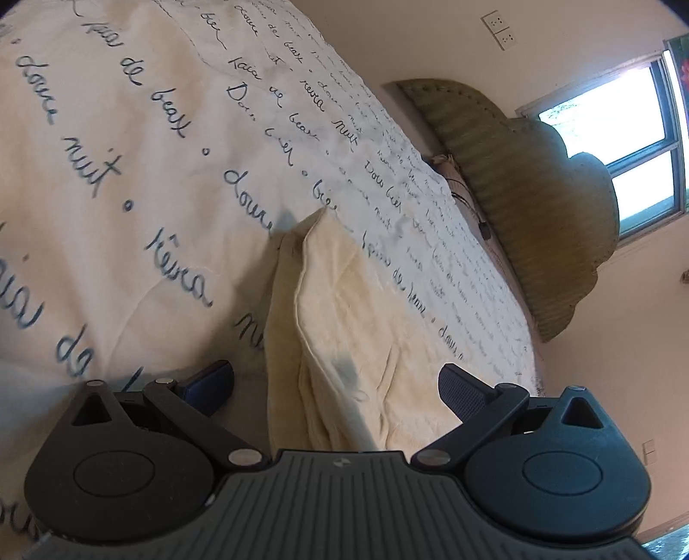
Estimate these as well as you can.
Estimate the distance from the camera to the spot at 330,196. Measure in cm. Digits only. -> 25.6
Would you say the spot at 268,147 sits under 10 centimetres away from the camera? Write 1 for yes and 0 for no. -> 0
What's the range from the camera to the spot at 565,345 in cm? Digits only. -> 203.5
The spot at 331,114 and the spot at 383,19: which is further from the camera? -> spot at 383,19
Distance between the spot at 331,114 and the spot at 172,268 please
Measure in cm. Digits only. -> 27.8
